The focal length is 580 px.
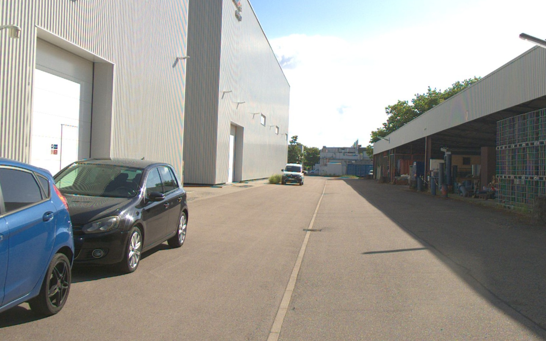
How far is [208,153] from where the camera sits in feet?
121

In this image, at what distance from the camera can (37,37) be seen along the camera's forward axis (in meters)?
14.1

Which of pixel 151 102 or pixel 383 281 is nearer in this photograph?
pixel 383 281

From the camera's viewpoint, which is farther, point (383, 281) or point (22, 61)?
point (22, 61)

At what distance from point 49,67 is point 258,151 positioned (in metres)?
41.4

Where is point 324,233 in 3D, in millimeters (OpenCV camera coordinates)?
(1273, 1487, 14254)

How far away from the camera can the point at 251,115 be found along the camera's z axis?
51.7 m

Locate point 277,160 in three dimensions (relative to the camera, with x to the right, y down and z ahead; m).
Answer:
(0.70, -1.34, 78.93)

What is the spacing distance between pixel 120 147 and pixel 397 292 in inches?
569

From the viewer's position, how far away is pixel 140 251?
26.5 feet

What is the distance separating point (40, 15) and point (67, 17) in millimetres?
1434

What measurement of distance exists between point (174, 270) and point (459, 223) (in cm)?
1021

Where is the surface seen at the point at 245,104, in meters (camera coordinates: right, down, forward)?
(-2.31, -5.22, 47.56)

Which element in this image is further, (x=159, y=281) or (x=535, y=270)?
(x=535, y=270)

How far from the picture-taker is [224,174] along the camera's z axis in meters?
39.3

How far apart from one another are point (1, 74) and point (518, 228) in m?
13.1

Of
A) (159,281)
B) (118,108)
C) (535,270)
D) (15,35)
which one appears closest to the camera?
(159,281)

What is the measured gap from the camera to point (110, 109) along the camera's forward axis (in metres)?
19.1

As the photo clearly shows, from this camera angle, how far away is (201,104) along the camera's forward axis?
121ft

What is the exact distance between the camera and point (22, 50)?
13.5m

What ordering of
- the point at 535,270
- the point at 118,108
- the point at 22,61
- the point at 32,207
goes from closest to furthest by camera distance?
the point at 32,207
the point at 535,270
the point at 22,61
the point at 118,108

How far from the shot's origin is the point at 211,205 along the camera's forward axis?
816 inches

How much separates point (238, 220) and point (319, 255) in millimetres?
6031
